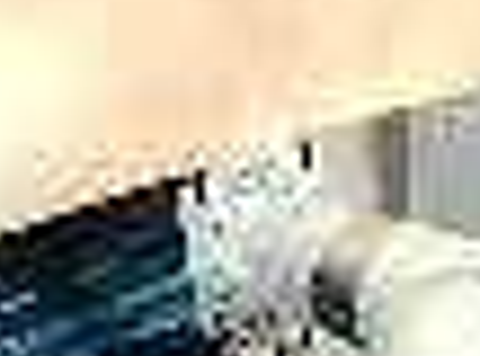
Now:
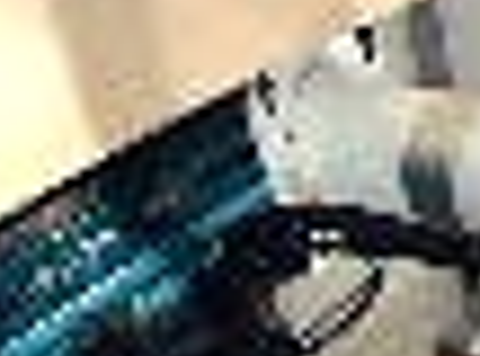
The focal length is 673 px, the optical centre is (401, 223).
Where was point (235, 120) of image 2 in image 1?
[167, 208]
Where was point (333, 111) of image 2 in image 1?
[261, 214]
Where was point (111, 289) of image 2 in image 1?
[24, 347]
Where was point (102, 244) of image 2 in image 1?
[21, 304]
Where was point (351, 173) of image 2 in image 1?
[270, 271]
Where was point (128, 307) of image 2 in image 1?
out of view
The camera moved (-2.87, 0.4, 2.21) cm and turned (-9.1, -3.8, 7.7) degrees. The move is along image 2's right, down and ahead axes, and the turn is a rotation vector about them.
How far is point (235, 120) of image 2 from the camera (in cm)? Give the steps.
In image 1: (167, 208)
Lens distortion: too large to triangulate
Estimated depth ≈ 46.5 cm
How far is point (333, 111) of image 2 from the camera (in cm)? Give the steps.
In image 1: (261, 214)
Lens distortion: small
Corrected for the turn = (261, 214) rotated by (9.1, 3.8, -7.7) degrees = (298, 123)
Shift in x = 298 - 333 = -35 px
Pixels from centre = 298 - 401 = -103 px
Depth = (focal length * move right - pixels from centre * move ahead) / shift = (673 * (-2.87) - (-103) * 2.21) / (-35) = (-1931.51 - (-227.63)) / (-35) = -1703.88 / (-35) = 48.7 cm
